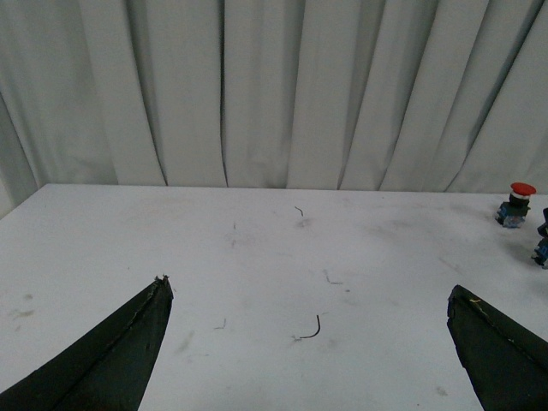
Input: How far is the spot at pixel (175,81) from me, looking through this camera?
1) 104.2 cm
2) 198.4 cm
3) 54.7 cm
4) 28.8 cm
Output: 3) 54.7 cm
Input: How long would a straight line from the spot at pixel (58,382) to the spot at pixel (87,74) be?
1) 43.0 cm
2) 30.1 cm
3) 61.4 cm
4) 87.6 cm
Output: 3) 61.4 cm
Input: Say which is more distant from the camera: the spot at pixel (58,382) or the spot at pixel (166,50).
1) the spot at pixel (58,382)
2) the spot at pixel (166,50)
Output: 2) the spot at pixel (166,50)
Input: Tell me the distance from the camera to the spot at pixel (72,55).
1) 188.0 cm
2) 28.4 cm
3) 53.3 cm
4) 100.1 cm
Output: 3) 53.3 cm
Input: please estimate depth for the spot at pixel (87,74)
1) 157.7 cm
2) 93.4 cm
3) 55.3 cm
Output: 3) 55.3 cm
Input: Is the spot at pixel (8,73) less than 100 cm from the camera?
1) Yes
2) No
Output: 1) Yes
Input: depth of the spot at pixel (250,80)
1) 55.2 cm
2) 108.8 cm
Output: 1) 55.2 cm
